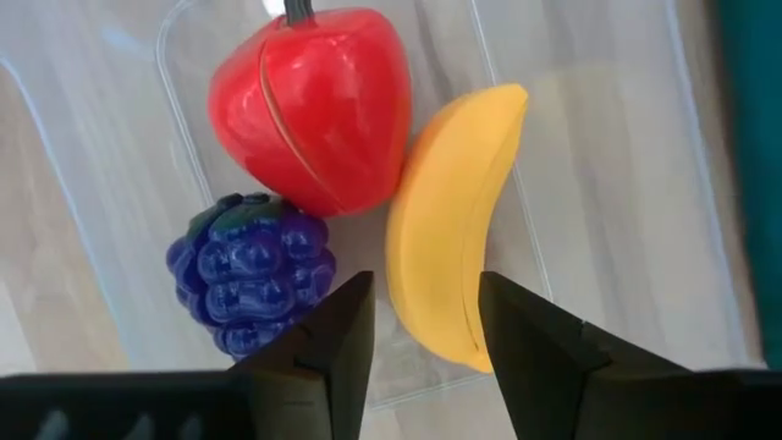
If each object's y is its pixel distance from the top edge of the image, which is nearer zero, the yellow banana or the red strawberry located at (312, 104)?

The red strawberry.

If the arm must stay on the far side of the red strawberry located at (312, 104) from the yellow banana, which side of the red strawberry located at (312, 104) should it be on, left or right?

Left.

If the yellow banana tows the red strawberry located at (312, 104) behind it, which way is the pair heading in the image, left or right?

Right.

With y pointing up, when moving the mouse from the yellow banana to the red strawberry located at (312, 104), is the vertical offset negative or positive?

Positive.

